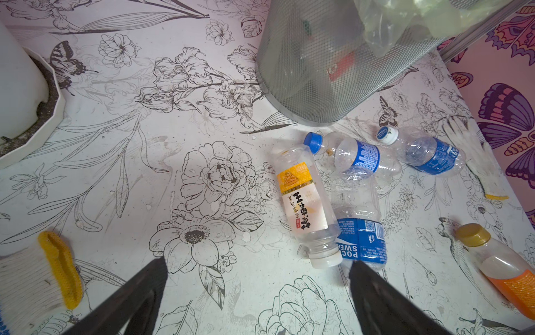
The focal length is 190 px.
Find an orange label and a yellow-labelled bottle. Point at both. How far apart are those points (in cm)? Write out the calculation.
Orange label: pixel (294, 178), depth ~ 25.8 cm
Yellow-labelled bottle: pixel (311, 217), depth ~ 24.4 cm
Gap in the image plane ~ 5.0 cm
Depth gap = 25.8 - 24.4 = 1.4 cm
Straight-line distance = sqrt(gap in the image plane**2 + depth gap**2) = sqrt(5.0**2 + 1.4**2) = 5.2 cm
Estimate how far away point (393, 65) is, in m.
0.214
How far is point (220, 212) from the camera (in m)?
0.257
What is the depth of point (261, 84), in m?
0.347
